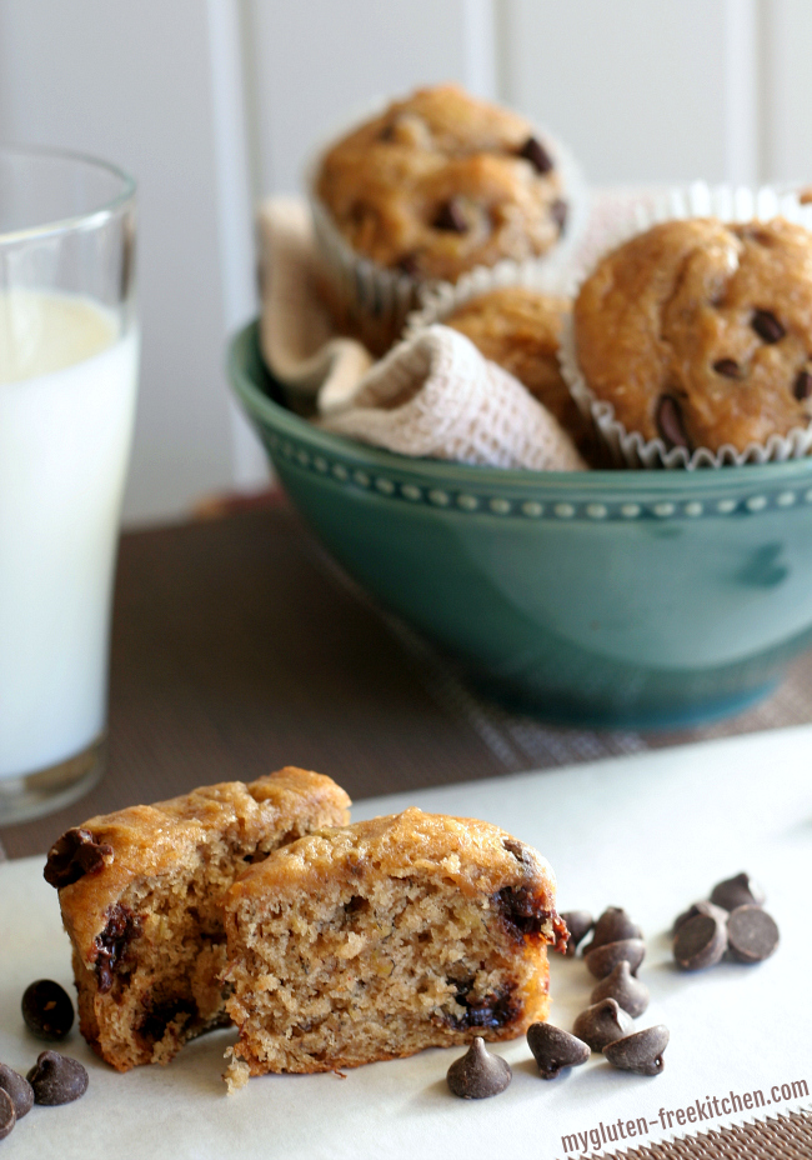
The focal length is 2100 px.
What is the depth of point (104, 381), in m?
0.467
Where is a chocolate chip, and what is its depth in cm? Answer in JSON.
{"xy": [114, 944], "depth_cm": 40.0}
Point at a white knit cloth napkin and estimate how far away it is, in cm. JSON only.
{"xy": [401, 383], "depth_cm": 47.6}
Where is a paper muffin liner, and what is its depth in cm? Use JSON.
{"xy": [395, 288], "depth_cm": 53.3}
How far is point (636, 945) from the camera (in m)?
0.420
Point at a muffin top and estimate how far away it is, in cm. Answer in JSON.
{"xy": [444, 185], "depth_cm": 53.4}
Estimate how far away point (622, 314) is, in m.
0.465
